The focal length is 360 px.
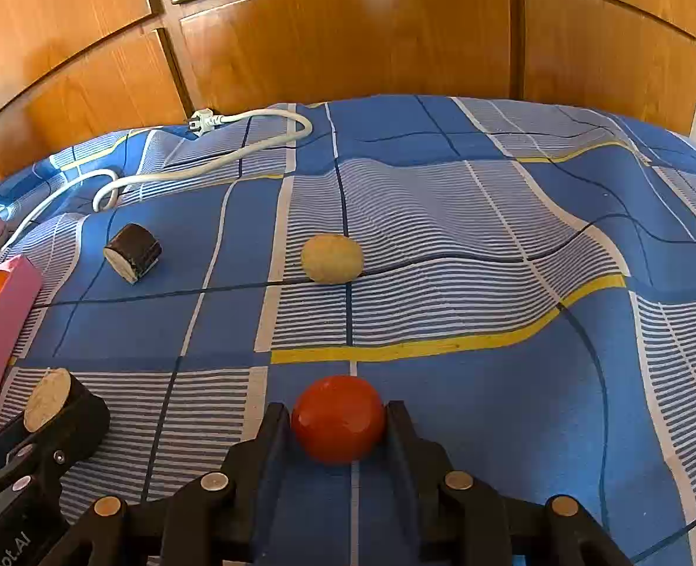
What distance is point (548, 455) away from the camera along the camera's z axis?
9.7 centimetres

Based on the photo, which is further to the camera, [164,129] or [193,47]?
[164,129]

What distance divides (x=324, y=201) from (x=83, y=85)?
1.243 ft

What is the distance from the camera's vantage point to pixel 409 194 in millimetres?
220

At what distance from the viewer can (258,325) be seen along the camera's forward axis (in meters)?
0.160

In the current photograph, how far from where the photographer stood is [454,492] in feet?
0.224

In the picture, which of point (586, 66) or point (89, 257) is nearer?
point (89, 257)

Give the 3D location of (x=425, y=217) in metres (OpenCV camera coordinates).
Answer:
(0.044, -0.037, 0.201)

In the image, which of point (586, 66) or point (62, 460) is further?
point (586, 66)

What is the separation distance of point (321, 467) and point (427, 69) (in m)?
0.402

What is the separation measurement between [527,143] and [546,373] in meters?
0.226

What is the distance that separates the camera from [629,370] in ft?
0.364

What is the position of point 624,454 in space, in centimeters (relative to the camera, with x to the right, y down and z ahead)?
(10.2, 5.9, 9.1)

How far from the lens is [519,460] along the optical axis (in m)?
0.099

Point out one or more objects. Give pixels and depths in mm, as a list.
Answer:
- red tomato (338,416): 102 mm

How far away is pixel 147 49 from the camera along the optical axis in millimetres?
301

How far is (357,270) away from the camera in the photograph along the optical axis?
0.168 m

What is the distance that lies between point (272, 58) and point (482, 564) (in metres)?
0.427
